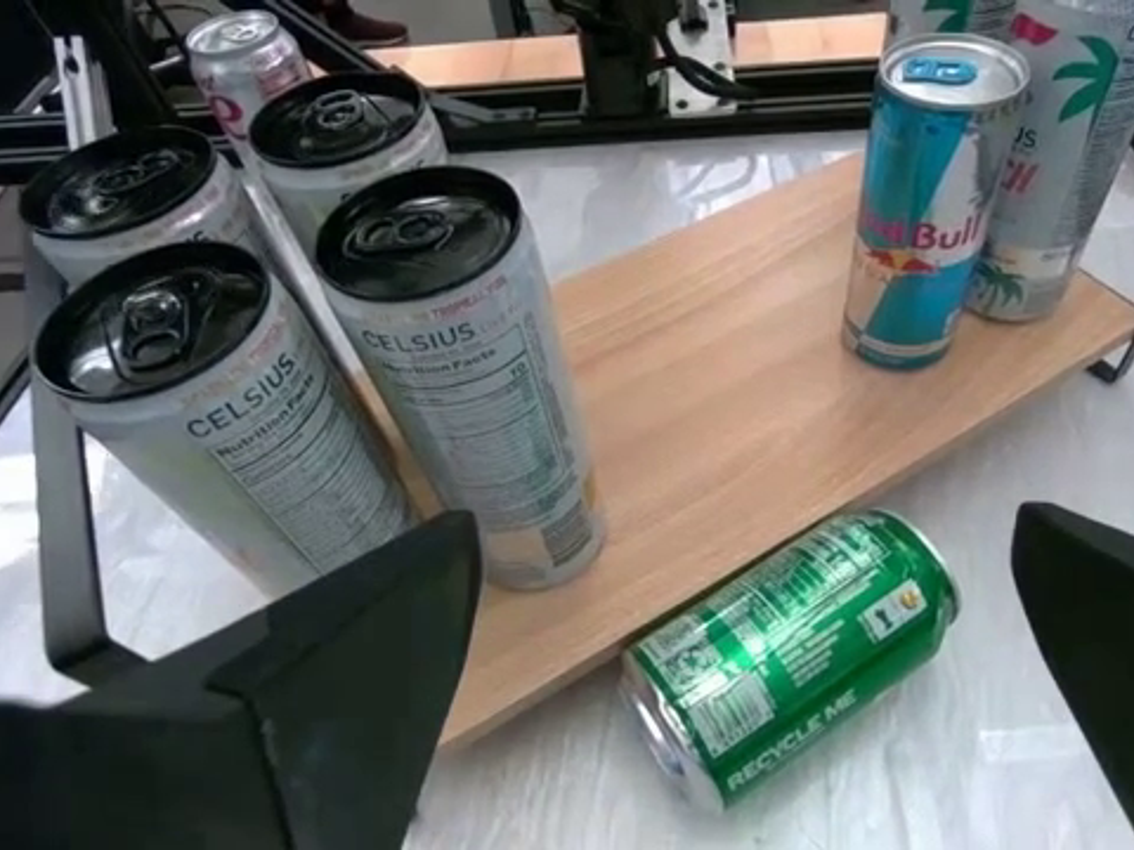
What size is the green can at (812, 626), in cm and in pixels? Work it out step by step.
True span ≈ 12.4 cm
Opposite edges: (649, 747), (927, 542)
Apparent span = sqrt((927 - 649)^2 + (747 - 542)^2) = 345 px
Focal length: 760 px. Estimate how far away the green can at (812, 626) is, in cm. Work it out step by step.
Depth = focal length * true span / apparent span = 760 * 12.4 / 345 = 27.3 cm
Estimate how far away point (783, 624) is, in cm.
26.3
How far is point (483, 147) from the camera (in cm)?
58.7
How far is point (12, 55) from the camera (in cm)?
214.0
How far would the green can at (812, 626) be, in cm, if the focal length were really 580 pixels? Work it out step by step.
Depth = focal length * true span / apparent span = 580 * 12.4 / 345 = 20.8 cm
